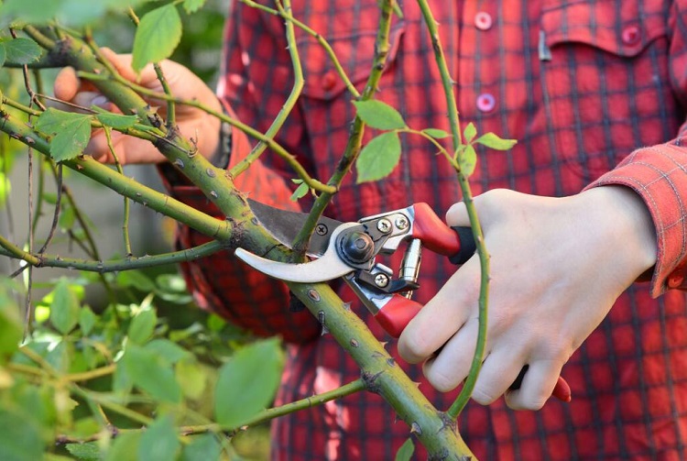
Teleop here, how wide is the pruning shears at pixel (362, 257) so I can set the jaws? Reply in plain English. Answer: Something like 2.1 in.
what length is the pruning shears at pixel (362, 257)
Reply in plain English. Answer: It measures roughly 8.3 in.
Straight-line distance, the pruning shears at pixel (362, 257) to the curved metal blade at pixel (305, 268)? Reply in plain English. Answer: That's roughly 2.2 in.
